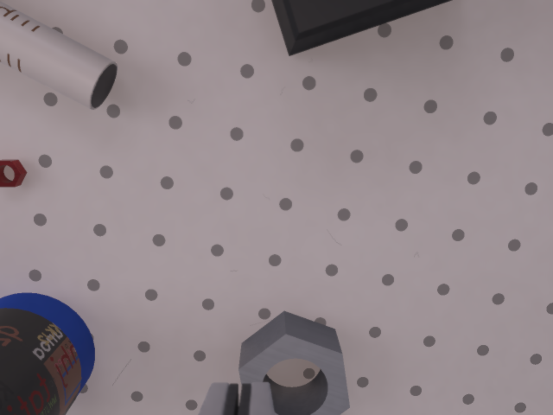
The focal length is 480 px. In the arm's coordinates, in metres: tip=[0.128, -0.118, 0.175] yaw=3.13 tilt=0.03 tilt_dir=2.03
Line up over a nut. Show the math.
Nut: pixel (297, 344)
Spot straight below the gripper: (251, 289)
Offset right in the picture ≈ 0.017 m
Offset up in the picture ≈ -0.013 m
Picture right, in the arm's axes = (cos(yaw), sin(yaw)) = (cos(3.13), sin(3.13)) = (-1.000, 0.012)
Picture up, in the arm's axes = (-sin(yaw), cos(yaw)) = (-0.012, -1.000)
Move = offset right × picture right + offset up × picture up = 0.017 × (-1.000, 0.012) + (-0.013) × (-0.012, -1.000) = (-0.017, 0.013) m
New position = tip + move = (0.128, -0.118) + (-0.017, 0.013) = (0.111, -0.105) m
Length of the move = √((-0.017)² + 0.013²) = 0.021 m
Lined up already (within 0.02 m)? 0.021 ≥ 0.02, so no
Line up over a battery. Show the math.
Battery: pixel (54, 59)
Spot straight below the gripper: (251, 289)
Offset right in the picture ≈ -0.060 m
Offset up in the picture ≈ 0.087 m
Picture right, in the arm's axes = (cos(yaw), sin(yaw)) = (cos(3.13), sin(3.13)) = (-1.000, 0.012)
Picture up, in the arm's axes = (-sin(yaw), cos(yaw)) = (-0.012, -1.000)
Move = offset right × picture right + offset up × picture up = -0.060 × (-1.000, 0.012) + 0.087 × (-0.012, -1.000) = (0.059, -0.088) m
New position = tip + move = (0.128, -0.118) + (0.059, -0.088) = (0.187, -0.206) m
Length of the move = √(0.059² + (-0.088)²) = 0.106 m
Lined up already (within 0.02 m)? 0.106 ≥ 0.02, so no
